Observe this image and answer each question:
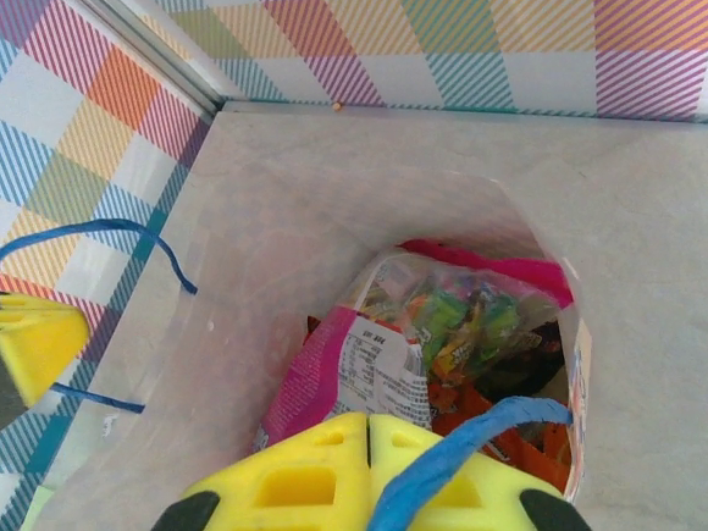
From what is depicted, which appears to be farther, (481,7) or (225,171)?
(225,171)

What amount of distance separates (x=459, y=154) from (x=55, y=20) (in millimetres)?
546

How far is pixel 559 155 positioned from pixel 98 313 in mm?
690

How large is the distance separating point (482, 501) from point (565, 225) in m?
0.452

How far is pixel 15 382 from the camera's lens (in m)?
0.187

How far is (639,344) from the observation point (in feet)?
1.321

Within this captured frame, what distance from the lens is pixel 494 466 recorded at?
0.069 m

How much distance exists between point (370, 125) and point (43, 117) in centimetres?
43.0

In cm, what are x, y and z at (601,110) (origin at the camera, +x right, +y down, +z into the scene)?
(26.0, -16.3, 49.4)

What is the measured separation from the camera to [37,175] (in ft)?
2.088

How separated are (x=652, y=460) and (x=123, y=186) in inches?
29.45

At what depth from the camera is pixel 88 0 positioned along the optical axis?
624 millimetres

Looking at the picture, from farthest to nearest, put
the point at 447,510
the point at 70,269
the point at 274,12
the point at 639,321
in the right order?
the point at 70,269, the point at 274,12, the point at 639,321, the point at 447,510

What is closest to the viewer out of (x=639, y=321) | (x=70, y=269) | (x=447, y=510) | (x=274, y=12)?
(x=447, y=510)

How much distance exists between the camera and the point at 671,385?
0.382 meters

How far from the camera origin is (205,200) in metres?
0.719

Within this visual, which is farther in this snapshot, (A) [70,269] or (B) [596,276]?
(A) [70,269]

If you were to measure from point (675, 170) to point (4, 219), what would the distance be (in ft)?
2.525

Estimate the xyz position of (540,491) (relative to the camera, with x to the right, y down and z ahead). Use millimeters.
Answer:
(25, 30, 63)

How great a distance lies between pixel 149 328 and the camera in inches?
26.56

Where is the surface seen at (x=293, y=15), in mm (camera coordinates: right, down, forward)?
(-69, -287, 544)

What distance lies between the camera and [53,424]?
726 millimetres

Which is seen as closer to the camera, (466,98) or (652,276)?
(652,276)
